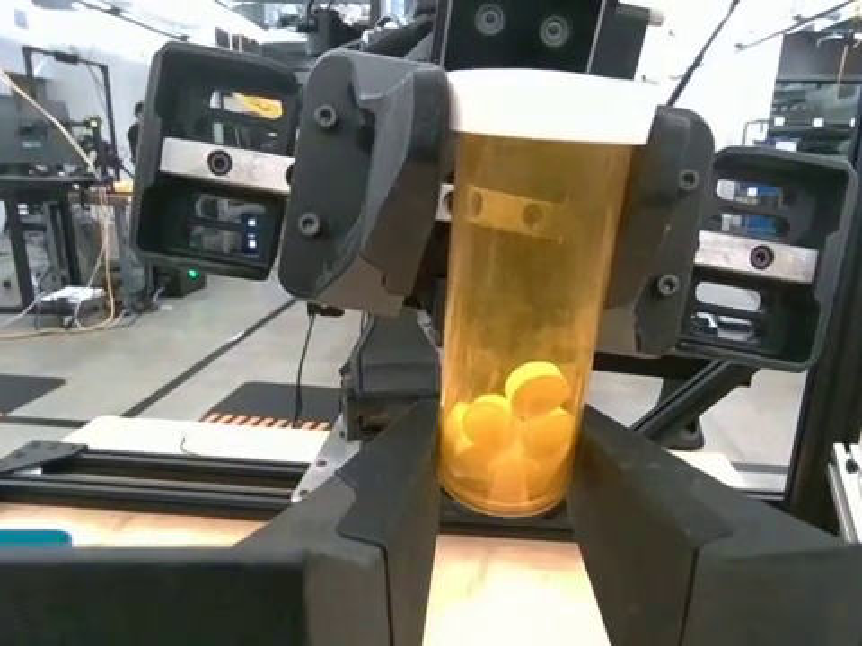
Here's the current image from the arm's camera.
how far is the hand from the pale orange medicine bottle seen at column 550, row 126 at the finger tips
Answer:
0.059 m
